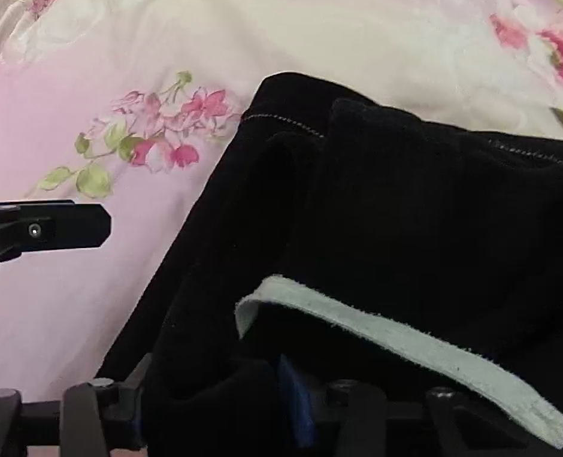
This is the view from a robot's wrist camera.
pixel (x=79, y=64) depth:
31.6 cm
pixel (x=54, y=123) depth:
29.3 cm
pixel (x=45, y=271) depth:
24.3 cm
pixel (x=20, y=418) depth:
7.3 cm
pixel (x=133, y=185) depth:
26.2 cm
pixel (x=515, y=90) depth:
26.1 cm
